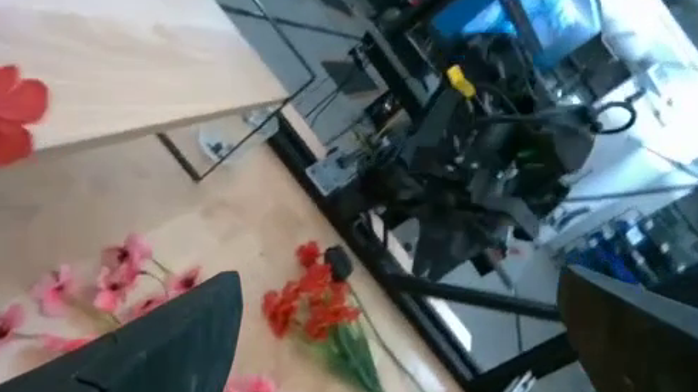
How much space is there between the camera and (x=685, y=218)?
387.2cm

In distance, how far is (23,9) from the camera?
0.23 m

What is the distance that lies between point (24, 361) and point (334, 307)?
27.2cm

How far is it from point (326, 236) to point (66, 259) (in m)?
0.37

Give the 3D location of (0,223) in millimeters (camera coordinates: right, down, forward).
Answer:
(-240, 19, 317)

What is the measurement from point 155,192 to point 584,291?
431 millimetres

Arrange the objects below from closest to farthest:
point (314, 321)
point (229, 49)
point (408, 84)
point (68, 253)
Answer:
point (68, 253) < point (229, 49) < point (314, 321) < point (408, 84)

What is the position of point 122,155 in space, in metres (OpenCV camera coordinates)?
(-0.219, -0.039, 0.448)

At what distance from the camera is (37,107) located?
0.15m

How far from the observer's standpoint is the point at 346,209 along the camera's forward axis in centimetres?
69.8

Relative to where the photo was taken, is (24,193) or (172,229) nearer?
(24,193)

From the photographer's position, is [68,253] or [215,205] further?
[215,205]

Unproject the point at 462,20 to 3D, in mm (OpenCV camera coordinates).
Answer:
(291, -448, 1174)

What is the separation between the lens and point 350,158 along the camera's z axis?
32.28 inches

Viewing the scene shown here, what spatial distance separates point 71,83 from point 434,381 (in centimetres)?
60.4

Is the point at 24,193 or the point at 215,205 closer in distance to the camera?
the point at 24,193

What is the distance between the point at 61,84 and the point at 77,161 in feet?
0.67

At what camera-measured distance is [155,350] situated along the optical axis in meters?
0.07

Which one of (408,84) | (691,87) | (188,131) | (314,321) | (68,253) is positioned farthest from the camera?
(691,87)

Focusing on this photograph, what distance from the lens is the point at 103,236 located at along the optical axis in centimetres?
37.5

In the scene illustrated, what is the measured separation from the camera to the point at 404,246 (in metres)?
0.84

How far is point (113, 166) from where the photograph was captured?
0.43 metres

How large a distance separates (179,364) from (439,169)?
437mm
